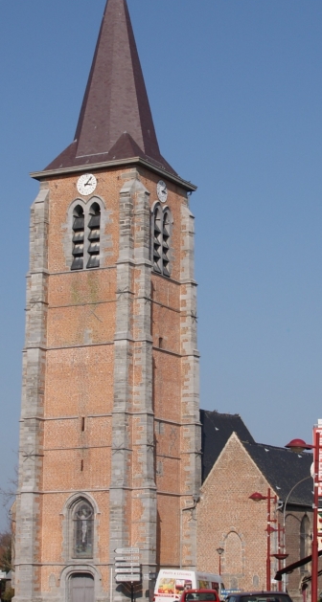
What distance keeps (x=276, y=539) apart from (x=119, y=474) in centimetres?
938

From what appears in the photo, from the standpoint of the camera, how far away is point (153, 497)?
2614 inches

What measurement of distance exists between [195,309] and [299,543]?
47.4 feet

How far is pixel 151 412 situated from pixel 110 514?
18.9 feet

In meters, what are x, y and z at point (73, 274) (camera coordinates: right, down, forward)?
(-4.91, -1.50, 71.09)

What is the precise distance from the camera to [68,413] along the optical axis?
226 ft

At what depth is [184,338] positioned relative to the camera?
238 feet

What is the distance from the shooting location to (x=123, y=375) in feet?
220

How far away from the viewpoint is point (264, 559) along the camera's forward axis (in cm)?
6846

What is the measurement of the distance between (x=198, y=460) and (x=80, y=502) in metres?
7.74

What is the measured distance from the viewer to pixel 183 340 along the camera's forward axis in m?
72.5

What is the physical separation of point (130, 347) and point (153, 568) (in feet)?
38.0

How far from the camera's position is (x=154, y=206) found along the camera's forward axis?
72.4 m

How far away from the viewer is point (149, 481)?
218 ft

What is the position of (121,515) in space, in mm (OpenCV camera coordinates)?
(-2039, 11028, 65367)

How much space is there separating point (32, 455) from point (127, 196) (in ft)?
49.5

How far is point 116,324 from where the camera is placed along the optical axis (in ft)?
225

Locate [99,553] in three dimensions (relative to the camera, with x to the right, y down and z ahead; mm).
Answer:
(-3183, 13047, 65672)
